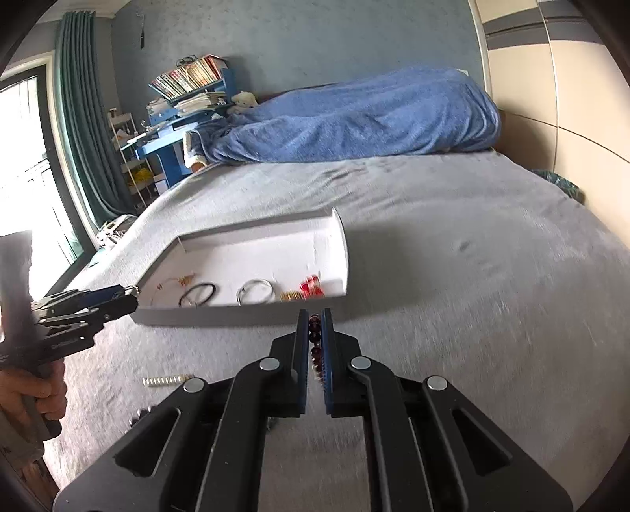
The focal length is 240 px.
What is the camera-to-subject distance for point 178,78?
47.47 inches

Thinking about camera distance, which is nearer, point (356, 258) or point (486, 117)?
point (356, 258)

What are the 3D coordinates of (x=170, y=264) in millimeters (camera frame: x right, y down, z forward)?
(-245, 11, 369)

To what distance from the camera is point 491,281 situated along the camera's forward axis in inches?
9.06

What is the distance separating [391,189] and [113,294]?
0.532m

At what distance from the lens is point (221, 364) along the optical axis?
211 millimetres

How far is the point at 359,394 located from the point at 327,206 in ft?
1.431

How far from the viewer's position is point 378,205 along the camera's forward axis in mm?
447

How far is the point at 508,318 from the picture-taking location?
0.604 ft

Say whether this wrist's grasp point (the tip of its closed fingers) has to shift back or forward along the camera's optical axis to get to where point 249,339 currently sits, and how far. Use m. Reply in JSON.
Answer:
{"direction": "forward", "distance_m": 0.105}

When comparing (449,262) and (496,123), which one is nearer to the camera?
(449,262)

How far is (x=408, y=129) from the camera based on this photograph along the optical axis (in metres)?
0.762

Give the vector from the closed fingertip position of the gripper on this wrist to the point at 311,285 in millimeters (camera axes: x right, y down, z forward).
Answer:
(-2, -6, 142)

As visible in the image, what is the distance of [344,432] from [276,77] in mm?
1904

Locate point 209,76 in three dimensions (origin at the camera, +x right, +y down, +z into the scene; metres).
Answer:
(-0.721, -1.280, 1.233)

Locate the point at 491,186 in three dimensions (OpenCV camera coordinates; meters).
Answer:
(0.440, -0.177, 0.457)

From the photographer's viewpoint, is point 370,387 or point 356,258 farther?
point 356,258

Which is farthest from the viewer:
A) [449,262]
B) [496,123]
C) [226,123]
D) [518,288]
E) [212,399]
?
[226,123]

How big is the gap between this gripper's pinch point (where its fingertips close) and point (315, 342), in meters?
0.019

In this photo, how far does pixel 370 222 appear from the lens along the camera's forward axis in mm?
396

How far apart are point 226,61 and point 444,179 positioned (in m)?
1.774

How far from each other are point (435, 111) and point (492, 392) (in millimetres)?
909

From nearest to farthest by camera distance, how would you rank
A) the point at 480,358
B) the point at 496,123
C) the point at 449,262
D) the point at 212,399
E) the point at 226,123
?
the point at 212,399 < the point at 480,358 < the point at 449,262 < the point at 496,123 < the point at 226,123

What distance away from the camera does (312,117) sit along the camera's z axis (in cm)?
89.6

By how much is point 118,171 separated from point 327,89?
1.848m

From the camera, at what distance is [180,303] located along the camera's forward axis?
0.966 ft

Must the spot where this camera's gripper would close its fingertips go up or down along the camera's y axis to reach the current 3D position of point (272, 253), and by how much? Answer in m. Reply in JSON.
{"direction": "up", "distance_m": 0.044}
